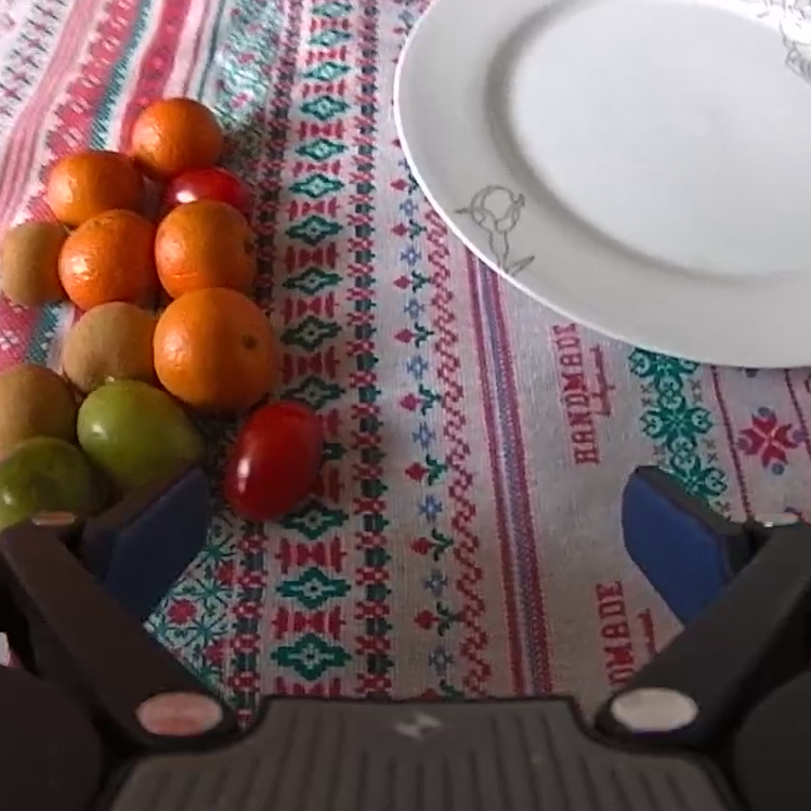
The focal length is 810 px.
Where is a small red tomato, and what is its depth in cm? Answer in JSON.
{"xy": [278, 446], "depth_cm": 18.5}
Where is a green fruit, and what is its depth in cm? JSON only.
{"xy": [134, 431], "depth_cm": 18.4}
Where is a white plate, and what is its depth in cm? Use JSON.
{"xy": [682, 138], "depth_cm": 25.0}
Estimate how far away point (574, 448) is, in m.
0.193
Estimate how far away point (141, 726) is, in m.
0.055
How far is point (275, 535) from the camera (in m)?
0.188
